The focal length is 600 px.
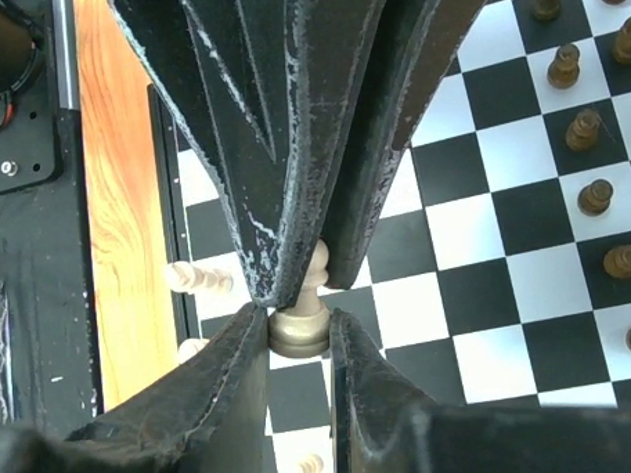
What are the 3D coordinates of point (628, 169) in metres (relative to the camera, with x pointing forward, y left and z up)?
(0.301, -0.161, 0.034)

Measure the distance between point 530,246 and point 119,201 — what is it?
26.8cm

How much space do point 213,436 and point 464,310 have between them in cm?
25.3

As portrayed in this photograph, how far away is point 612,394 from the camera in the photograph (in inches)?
11.26

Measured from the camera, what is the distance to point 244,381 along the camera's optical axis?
0.103 m

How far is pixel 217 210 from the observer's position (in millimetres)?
363

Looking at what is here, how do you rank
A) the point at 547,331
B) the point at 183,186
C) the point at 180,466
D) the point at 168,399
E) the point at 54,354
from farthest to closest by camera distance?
the point at 54,354
the point at 183,186
the point at 547,331
the point at 168,399
the point at 180,466

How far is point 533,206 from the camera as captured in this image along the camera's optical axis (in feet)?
1.021

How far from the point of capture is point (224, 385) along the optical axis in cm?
9.4

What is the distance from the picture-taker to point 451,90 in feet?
1.096

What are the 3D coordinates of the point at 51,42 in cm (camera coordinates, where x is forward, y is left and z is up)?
(44.2, 19.5, 14.4)

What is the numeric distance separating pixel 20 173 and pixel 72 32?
11.4cm

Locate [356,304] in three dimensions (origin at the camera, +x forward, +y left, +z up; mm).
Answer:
(329, -23, -38)

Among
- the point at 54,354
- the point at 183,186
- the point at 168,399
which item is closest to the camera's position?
the point at 168,399

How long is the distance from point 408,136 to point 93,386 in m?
0.342

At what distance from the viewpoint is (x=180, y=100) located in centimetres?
12.9

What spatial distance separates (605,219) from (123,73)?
328mm

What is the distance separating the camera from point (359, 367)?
0.330 feet

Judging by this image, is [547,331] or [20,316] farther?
[20,316]

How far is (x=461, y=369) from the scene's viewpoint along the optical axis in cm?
30.8

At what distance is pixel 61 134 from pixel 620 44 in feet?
1.188

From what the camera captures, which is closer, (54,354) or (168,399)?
(168,399)
